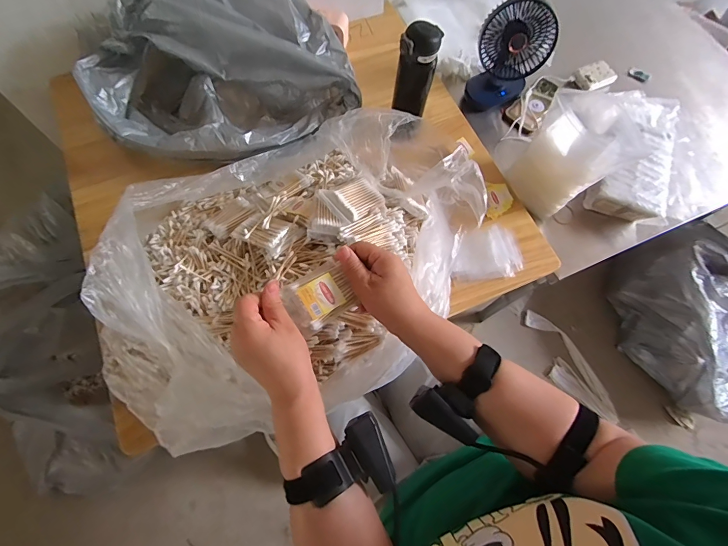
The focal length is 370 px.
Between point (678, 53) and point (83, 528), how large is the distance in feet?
6.675

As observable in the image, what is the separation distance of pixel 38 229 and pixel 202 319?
805 mm

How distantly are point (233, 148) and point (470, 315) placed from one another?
846mm

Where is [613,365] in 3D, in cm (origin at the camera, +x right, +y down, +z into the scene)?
(77.8, 28.7, 116.5)

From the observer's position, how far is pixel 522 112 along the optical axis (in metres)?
0.872

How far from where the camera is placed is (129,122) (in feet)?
2.145

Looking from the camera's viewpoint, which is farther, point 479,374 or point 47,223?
point 47,223

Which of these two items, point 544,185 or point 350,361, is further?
point 544,185

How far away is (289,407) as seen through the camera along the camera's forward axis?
363 mm

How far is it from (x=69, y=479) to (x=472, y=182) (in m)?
1.092

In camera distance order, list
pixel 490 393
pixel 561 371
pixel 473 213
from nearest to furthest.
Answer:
pixel 490 393, pixel 473 213, pixel 561 371

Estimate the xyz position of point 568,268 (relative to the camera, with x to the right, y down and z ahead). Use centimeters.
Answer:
(40.1, -0.8, 73.4)

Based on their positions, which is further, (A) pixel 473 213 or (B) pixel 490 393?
(A) pixel 473 213

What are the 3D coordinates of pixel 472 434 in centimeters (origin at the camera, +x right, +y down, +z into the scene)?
(11.1, 16.6, 38.2)

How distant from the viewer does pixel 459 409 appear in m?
0.384

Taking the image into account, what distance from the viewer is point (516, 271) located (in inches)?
26.42

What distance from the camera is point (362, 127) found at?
1.807 feet

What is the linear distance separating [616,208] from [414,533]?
708mm

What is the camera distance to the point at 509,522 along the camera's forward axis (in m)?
0.325

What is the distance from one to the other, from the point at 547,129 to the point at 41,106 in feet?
3.329

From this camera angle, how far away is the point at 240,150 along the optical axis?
65.1cm

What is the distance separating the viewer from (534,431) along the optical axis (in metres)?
0.365

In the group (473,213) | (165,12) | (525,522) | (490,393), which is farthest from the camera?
(165,12)
